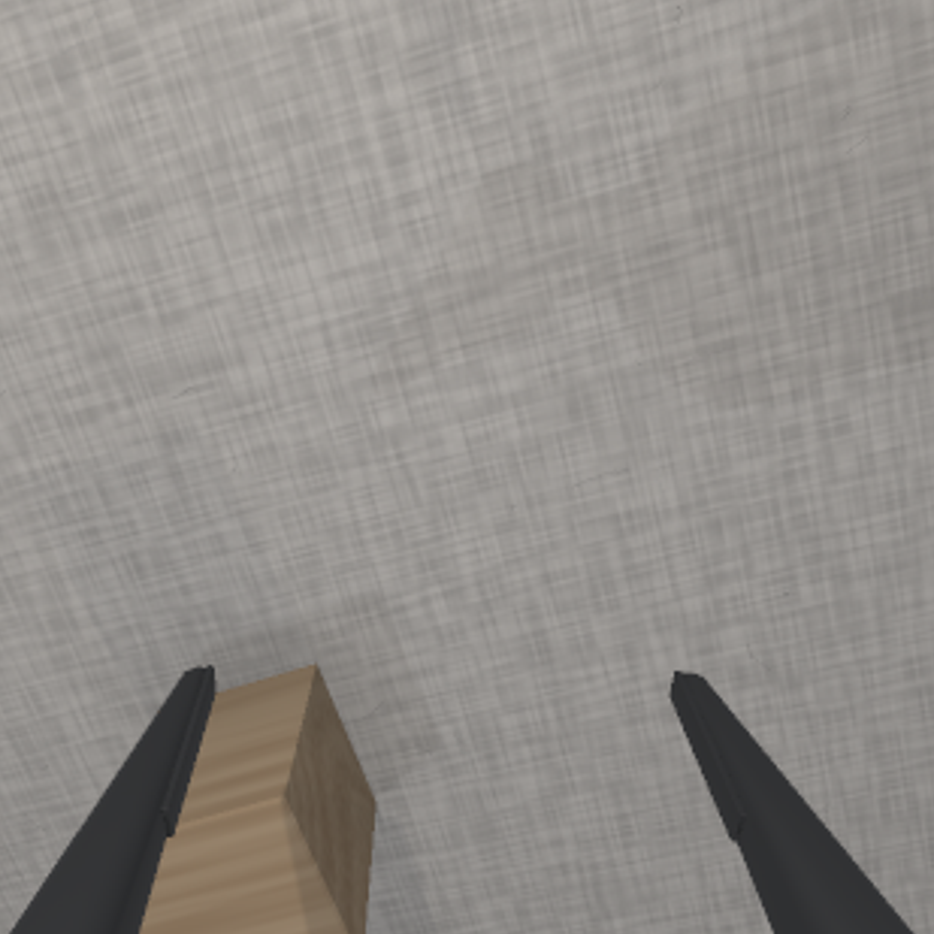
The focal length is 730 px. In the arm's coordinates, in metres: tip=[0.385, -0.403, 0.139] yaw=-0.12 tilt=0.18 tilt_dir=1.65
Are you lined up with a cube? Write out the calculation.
Cube: pixel (264, 850)
Spot straight below the gripper: (438, 517)
Offset right in the picture ≈ -0.044 m
Offset up in the picture ≈ -0.068 m
Picture right, in the arm's axes = (cos(yaw), sin(yaw)) = (cos(-0.12), sin(-0.12)) = (0.993, -0.120)
Picture up, in the arm's axes = (-sin(yaw), cos(yaw)) = (0.120, 0.993)
Move = offset right × picture right + offset up × picture up = -0.044 × (0.993, -0.120) + (-0.068) × (0.120, 0.993) = (-0.052, -0.062) m
Goal = tip + move = (0.385, -0.403) + (-0.052, -0.062) = (0.333, -0.465) m
Length of the move = √((-0.052)² + (-0.062)²) = 0.081 m
Lined up (within 0.02 m)? 0.081 ≥ 0.02, so no
